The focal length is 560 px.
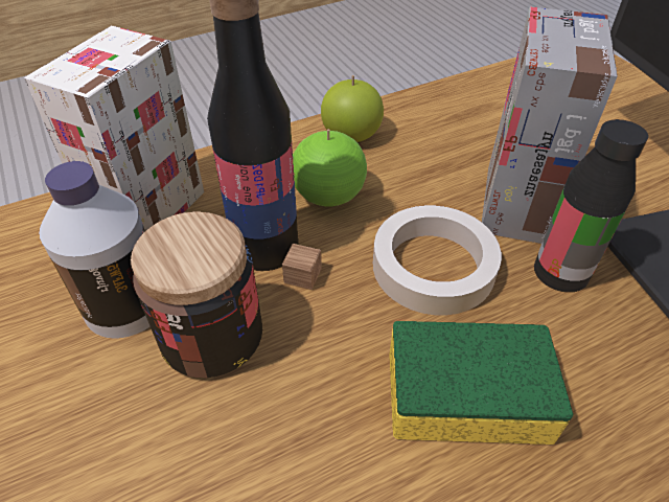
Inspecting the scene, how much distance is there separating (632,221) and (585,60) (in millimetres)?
184

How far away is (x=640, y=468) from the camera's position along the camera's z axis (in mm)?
367

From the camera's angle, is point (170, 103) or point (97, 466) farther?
point (170, 103)

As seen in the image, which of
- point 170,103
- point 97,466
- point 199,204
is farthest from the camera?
point 199,204

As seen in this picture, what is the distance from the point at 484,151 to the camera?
60.2cm

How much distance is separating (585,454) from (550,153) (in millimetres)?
222

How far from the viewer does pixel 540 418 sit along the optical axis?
0.350 m

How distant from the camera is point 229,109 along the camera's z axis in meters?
0.375

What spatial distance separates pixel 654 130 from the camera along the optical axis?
62.8 cm

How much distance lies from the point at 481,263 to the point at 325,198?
5.88 inches

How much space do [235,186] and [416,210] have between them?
0.560ft

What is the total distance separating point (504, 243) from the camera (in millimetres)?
507

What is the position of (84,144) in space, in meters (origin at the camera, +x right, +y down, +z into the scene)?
(-0.192, -0.081, 0.423)

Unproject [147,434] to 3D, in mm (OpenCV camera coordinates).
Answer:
(-128, 126, 380)

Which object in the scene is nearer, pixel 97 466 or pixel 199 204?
pixel 97 466

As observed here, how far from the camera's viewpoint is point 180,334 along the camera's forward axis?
365 mm

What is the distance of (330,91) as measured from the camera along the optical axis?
1.905 ft

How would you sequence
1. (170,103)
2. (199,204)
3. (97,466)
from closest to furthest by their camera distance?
(97,466) < (170,103) < (199,204)

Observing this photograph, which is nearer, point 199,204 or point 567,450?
point 567,450

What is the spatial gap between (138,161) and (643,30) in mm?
468

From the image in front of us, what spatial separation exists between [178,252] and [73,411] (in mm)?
144

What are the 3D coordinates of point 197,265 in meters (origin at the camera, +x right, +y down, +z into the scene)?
(-0.087, 0.009, 0.352)

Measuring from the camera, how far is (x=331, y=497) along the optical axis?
35.3cm
